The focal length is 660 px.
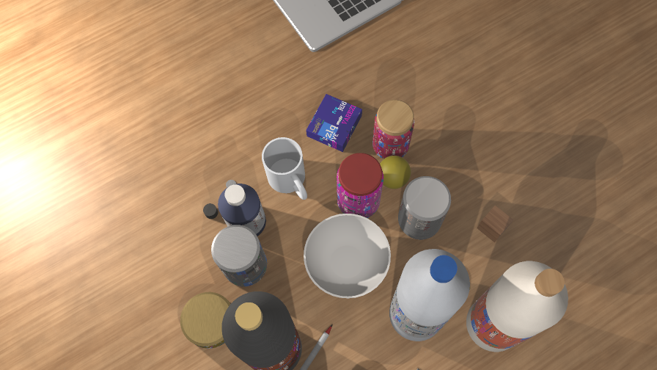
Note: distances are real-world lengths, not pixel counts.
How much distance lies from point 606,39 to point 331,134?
0.56 meters

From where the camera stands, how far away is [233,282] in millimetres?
1061

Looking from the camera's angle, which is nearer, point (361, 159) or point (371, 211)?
point (361, 159)

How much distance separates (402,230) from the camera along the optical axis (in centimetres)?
110.7

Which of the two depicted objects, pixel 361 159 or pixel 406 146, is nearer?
pixel 361 159

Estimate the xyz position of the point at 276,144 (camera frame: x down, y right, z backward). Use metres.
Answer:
(-0.067, -0.087, -1.098)

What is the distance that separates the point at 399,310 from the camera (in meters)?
0.93

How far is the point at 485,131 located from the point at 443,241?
222 mm

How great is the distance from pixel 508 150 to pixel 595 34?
301 millimetres

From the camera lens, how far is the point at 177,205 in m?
1.14

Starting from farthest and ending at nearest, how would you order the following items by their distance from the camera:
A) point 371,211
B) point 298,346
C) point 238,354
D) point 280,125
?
point 280,125 → point 371,211 → point 298,346 → point 238,354

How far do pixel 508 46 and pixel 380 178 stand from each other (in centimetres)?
42.5

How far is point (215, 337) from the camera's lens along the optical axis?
1.02 meters

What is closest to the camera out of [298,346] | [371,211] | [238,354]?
[238,354]

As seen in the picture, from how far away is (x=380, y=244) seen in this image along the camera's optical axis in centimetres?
107.5

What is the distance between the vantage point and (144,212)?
3.717 feet

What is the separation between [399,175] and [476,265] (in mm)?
195

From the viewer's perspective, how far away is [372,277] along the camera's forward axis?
1069mm

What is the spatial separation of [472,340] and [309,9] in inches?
26.49

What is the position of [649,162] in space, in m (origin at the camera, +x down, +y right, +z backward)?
(-0.039, 0.559, -1.147)

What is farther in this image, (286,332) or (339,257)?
(339,257)

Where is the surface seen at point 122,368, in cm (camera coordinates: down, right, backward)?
(29.0, -32.6, -104.1)

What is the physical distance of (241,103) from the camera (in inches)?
47.42
